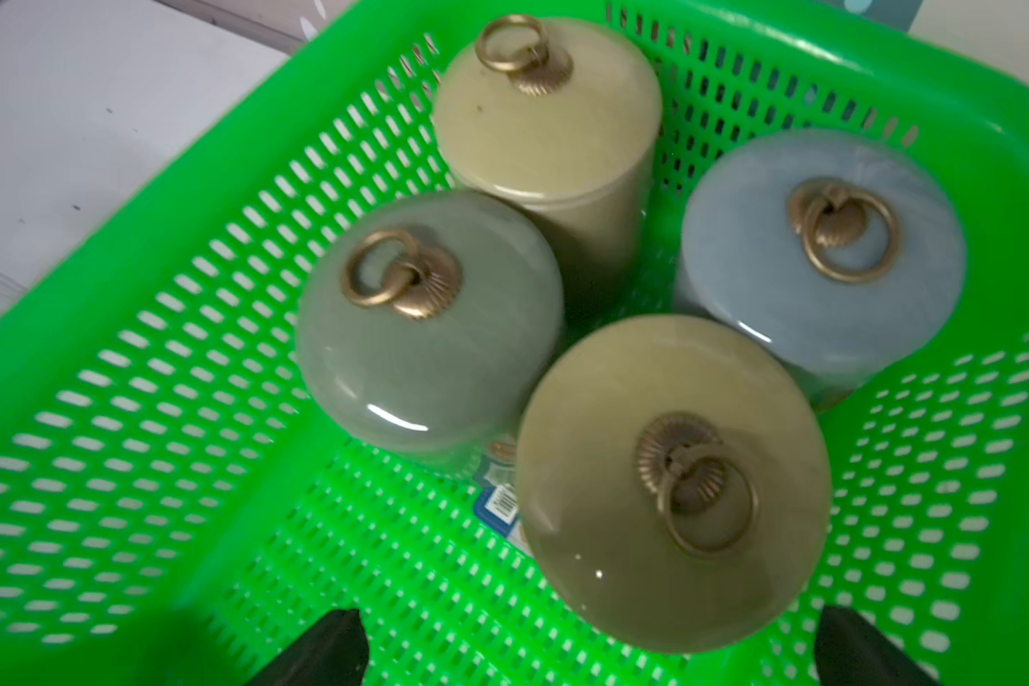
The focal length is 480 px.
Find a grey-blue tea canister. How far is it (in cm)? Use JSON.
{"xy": [821, 260], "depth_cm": 12.9}
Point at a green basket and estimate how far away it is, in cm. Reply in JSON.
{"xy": [147, 508], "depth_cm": 17.3}
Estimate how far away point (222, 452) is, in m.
0.187
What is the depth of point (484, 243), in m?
0.140
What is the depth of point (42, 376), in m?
0.135
